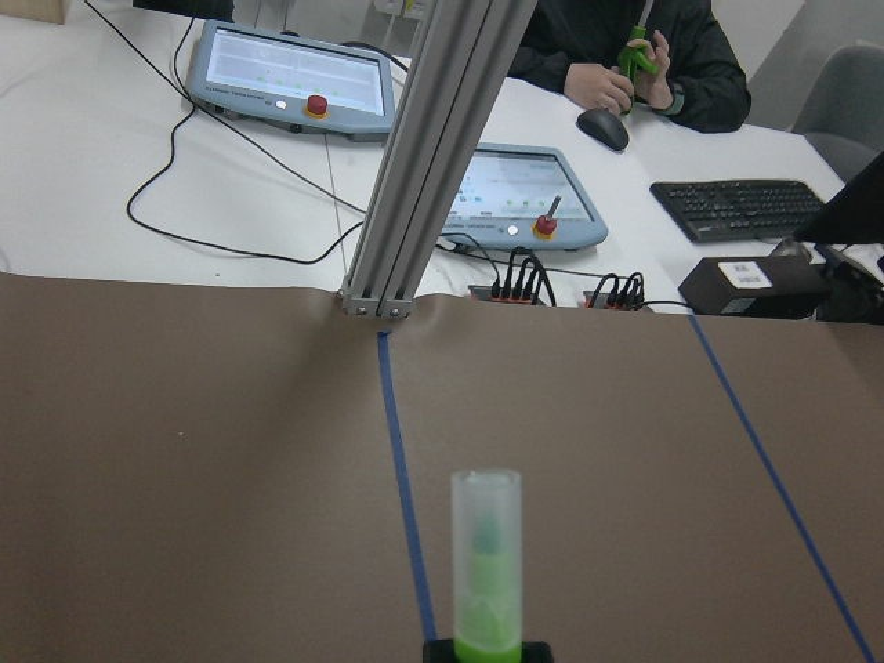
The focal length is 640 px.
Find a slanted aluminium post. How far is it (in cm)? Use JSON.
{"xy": [471, 37], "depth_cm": 41.9}
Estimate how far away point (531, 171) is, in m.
1.019
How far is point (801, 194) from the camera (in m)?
1.292
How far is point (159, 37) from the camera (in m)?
0.993
